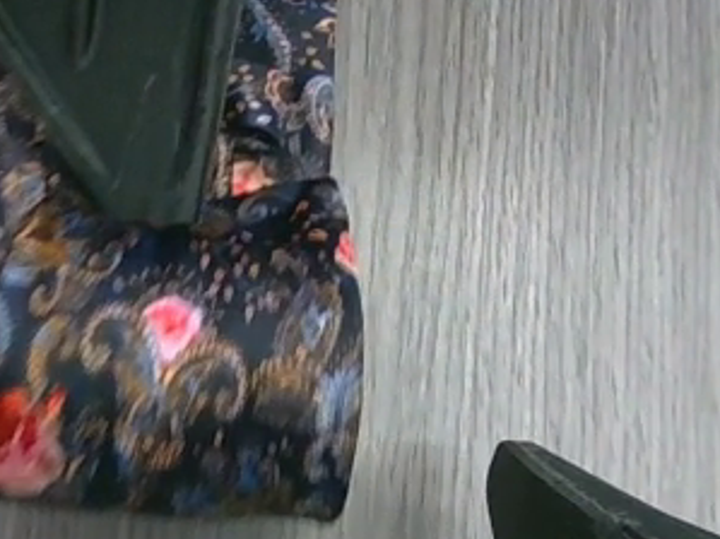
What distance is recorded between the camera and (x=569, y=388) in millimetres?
182

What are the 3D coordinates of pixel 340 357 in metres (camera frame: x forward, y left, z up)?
(0.136, 0.003, -0.013)

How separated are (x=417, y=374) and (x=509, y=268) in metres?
0.03

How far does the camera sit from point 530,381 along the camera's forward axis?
0.18 metres

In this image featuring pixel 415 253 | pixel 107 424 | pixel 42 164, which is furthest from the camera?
pixel 415 253

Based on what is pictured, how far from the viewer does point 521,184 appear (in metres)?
0.19

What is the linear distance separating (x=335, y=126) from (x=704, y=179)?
2.88 inches

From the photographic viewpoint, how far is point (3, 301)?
130 mm

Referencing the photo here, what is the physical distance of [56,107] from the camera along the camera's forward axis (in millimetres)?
146

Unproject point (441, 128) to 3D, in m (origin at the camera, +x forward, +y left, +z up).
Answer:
(0.190, -0.015, 0.027)

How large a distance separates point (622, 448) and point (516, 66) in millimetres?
77

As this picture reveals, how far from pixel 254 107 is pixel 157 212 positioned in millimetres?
27

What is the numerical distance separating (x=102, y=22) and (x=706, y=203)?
0.12 metres

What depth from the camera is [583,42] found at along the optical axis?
0.20m

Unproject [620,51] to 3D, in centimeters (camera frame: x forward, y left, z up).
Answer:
(20.0, -5.1, 4.3)

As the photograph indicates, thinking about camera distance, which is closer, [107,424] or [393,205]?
[107,424]

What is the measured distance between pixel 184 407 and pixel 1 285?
0.105 feet

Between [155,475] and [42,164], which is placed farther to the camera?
[42,164]

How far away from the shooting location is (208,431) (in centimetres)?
13.0

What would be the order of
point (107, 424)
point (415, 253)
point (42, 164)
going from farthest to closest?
point (415, 253) > point (42, 164) > point (107, 424)

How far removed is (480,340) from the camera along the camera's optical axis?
18.1cm

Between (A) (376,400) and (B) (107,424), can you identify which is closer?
(B) (107,424)

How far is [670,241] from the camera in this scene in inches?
7.56
